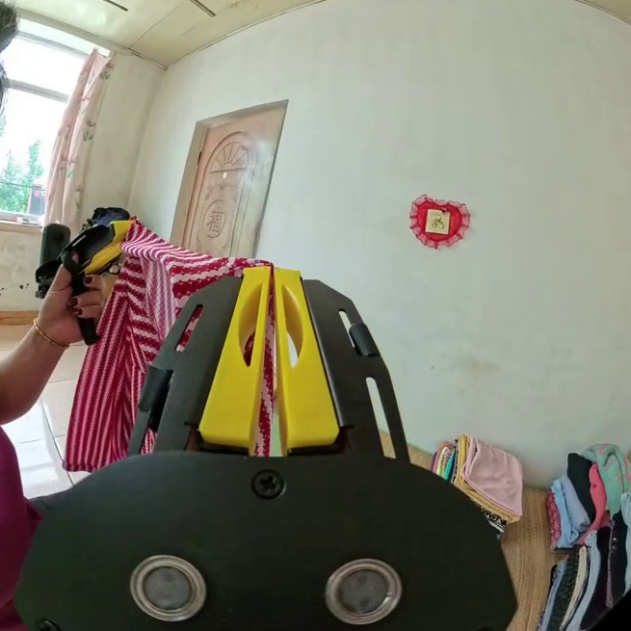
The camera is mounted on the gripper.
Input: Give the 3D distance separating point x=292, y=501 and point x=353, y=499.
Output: about 0.5 in
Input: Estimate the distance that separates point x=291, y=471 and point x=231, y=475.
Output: about 0.5 in
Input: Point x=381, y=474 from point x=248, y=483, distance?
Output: about 1.1 in
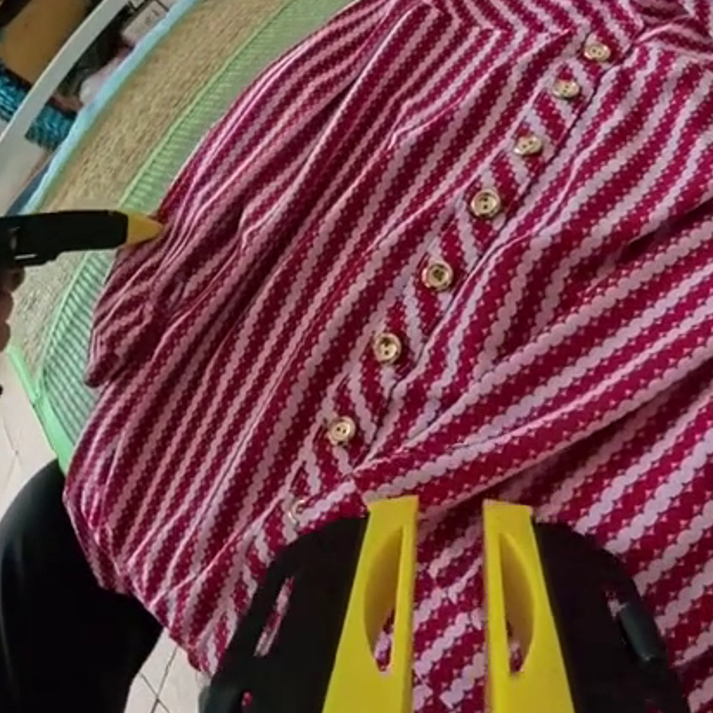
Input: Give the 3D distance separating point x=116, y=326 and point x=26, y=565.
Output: about 8.0 in
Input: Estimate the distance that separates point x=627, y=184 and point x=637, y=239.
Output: about 1.2 in
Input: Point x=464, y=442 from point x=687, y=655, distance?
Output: about 4.9 in
